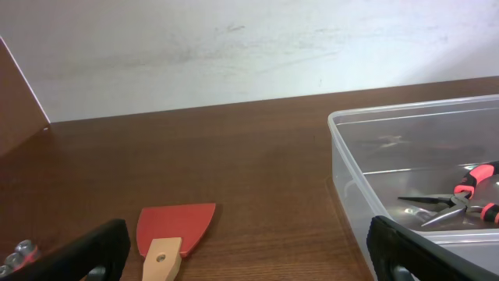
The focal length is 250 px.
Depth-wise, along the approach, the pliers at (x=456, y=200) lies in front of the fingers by 15.4 cm.
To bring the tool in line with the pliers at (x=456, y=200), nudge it right.
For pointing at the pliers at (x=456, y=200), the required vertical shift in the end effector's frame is down.
